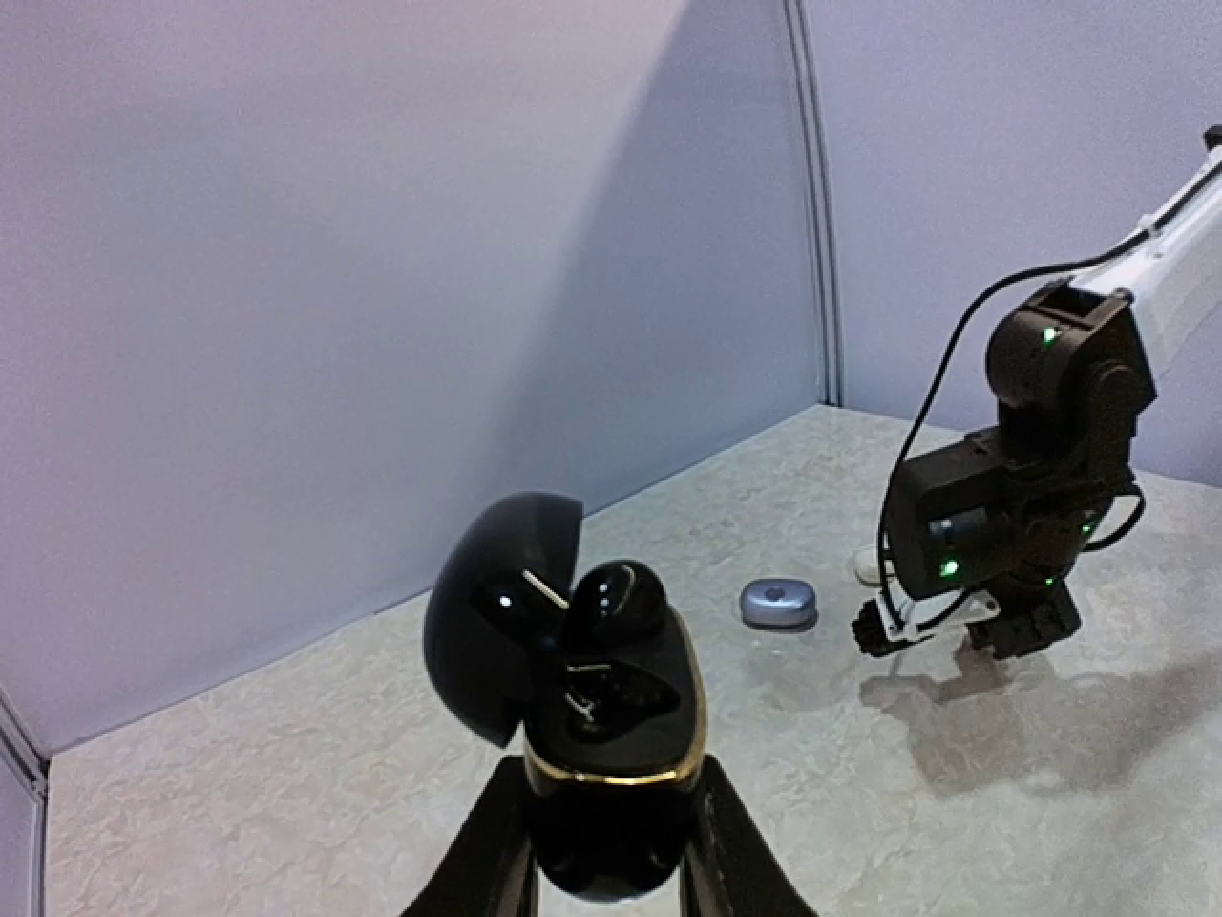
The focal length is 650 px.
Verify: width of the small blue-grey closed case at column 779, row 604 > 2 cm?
Yep
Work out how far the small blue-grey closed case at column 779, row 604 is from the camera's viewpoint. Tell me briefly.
About 49.9 cm from the camera.
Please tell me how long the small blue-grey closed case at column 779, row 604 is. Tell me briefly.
About 6.3 cm, I think.
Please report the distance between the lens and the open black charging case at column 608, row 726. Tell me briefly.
7.1 cm.
